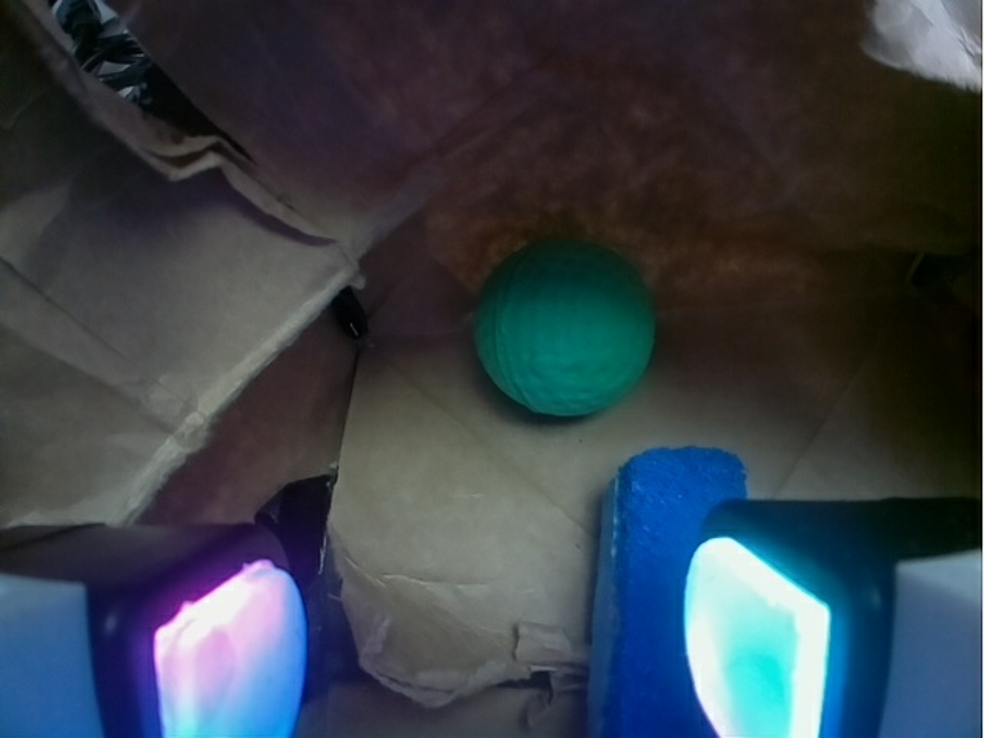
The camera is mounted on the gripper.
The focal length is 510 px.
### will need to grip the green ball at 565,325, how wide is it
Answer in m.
Just about 0.039 m.

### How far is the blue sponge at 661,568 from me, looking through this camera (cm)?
The blue sponge at 661,568 sits about 8.4 cm away.

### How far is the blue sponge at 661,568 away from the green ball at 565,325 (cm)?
Roughly 4.8 cm in a straight line.

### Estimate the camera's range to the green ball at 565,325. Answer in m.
About 0.102 m from the camera.

